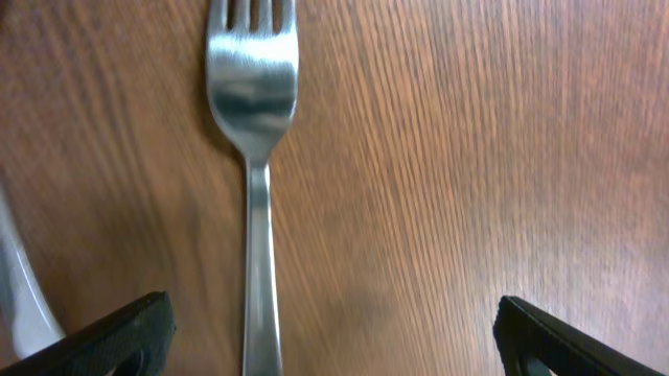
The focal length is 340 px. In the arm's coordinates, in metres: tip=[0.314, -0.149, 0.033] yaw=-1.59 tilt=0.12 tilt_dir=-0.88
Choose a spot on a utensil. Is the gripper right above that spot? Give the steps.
Utensil: pixel (252, 55)
Spot straight below the gripper: (321, 234)
Offset right in the image ≈ -0.022 m
Offset up in the image ≈ 0.068 m
Image right, in the arm's axes = (cos(yaw), sin(yaw)) = (cos(-1.59), sin(-1.59)) = (-0.019, -1.000)
Image up, in the arm's axes = (-sin(yaw), cos(yaw)) = (1.000, -0.019)
Move = offset right × image right + offset up × image up = -0.022 × (-0.019, -1.000) + 0.068 × (1.000, -0.019) = (0.068, 0.021) m
New position = tip + move = (0.314, -0.149) + (0.068, 0.021) = (0.382, -0.128) m
Length of the move = √(0.068² + 0.021²) = 0.071 m
Lined up (within 0.02 m)? 0.071 ≥ 0.02, so no
